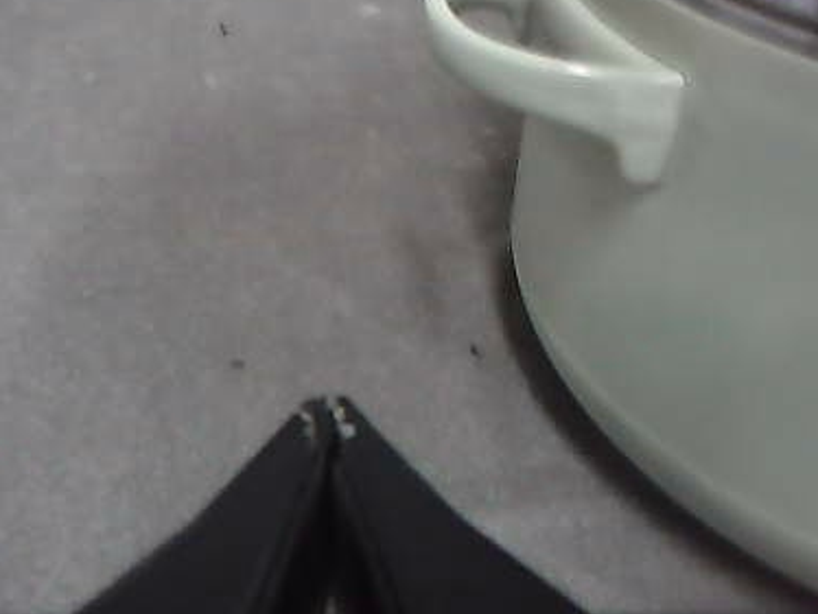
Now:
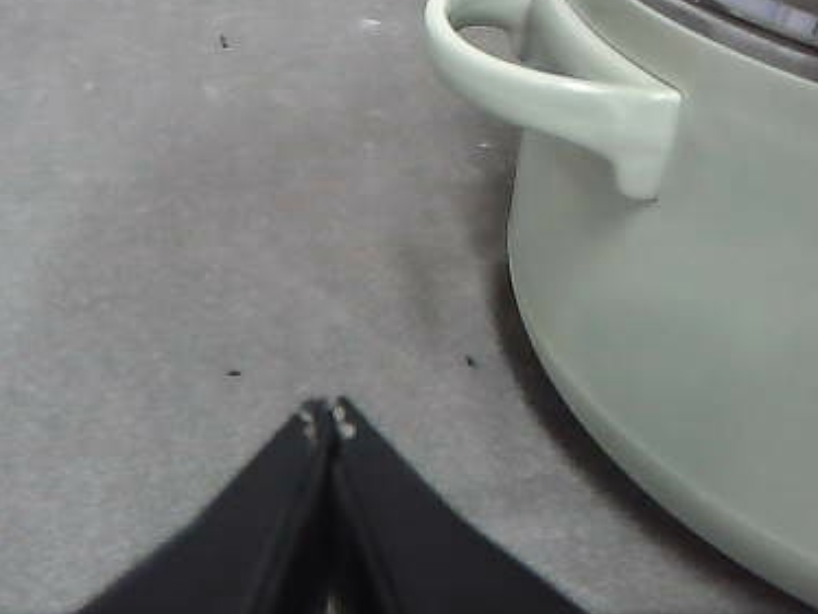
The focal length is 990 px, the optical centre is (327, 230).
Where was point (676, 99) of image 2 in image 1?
[679, 82]
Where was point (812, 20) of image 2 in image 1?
[816, 0]
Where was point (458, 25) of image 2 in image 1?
[457, 8]
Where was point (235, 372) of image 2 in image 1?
[238, 363]
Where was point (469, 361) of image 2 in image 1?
[473, 350]
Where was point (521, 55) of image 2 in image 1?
[522, 39]
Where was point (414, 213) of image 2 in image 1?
[417, 200]
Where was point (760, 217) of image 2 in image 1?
[764, 201]
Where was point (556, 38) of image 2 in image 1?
[557, 20]
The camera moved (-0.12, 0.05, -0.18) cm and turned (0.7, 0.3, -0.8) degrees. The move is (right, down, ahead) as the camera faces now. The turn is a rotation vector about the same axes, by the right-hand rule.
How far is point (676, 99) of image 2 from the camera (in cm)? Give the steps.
In image 1: (679, 82)
Lens distortion: small
Without the rotation = (679, 82) rotated by (-0.7, -0.3, 0.8) degrees = (675, 99)
Shift in x = 675 - 676 = -1 px, too small to triangulate
Depth by eye ≈ 19.0 cm
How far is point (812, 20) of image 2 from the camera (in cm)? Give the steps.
In image 1: (816, 0)
Lens distortion: small
Without the rotation = (816, 0) rotated by (-0.7, -0.3, 0.8) degrees = (811, 20)
Shift in x = 811 - 812 = -1 px, too small to triangulate
Depth by eye ≈ 16.5 cm
